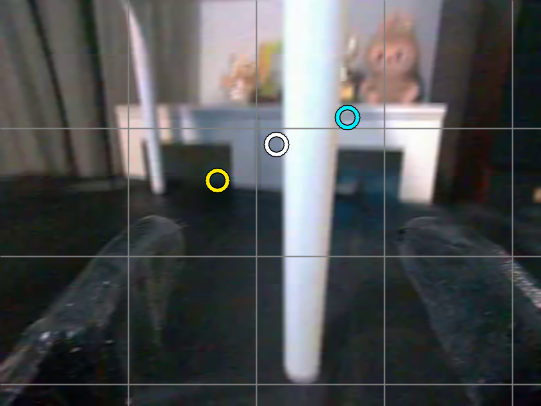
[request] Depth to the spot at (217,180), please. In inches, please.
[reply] 30.3 in
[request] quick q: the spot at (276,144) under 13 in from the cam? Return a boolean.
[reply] false
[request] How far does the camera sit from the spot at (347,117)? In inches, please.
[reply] 25.5 in
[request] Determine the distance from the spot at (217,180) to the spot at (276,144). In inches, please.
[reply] 6.6 in
